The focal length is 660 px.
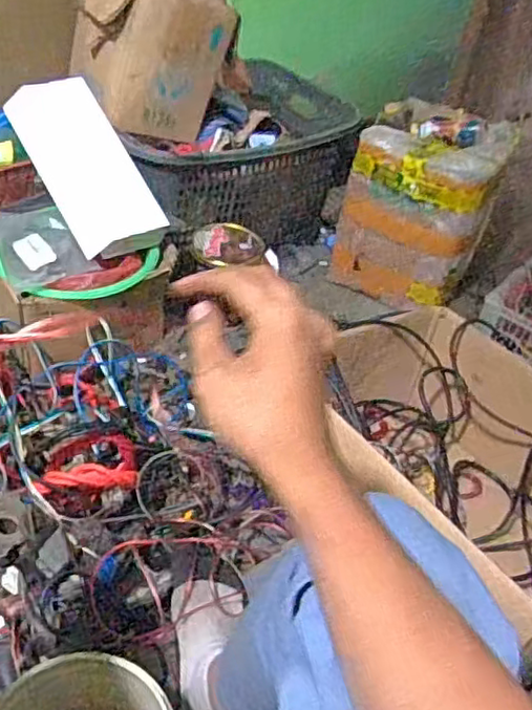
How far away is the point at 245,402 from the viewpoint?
0.363 metres

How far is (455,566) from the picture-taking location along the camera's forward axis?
1.418 feet

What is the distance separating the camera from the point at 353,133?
129.9cm

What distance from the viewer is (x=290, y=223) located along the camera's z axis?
1.406m

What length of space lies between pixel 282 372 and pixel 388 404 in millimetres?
784

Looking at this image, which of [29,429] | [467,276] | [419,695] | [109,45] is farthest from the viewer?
[467,276]

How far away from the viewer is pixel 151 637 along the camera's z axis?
832 mm

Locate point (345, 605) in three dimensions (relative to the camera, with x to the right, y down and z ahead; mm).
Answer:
(42, 133, 354)

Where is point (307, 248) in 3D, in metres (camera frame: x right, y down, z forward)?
(0.089, -0.231, 1.448)

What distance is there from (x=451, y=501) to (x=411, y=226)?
0.523m

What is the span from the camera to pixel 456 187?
1.186 metres

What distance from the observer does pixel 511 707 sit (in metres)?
0.346

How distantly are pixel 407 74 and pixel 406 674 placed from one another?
1506 mm

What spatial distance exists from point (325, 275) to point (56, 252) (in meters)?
0.630

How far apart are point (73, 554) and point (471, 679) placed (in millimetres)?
628

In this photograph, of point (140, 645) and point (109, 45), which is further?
point (109, 45)

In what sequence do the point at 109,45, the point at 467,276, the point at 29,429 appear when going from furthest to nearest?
the point at 467,276 → the point at 109,45 → the point at 29,429

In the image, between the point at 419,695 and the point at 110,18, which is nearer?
the point at 419,695

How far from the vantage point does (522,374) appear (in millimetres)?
999

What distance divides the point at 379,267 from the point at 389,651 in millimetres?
1071

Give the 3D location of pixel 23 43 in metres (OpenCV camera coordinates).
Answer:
(-0.475, -0.610, 1.276)

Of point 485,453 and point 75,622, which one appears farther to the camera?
point 485,453

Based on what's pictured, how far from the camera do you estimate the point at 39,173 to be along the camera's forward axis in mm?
1103
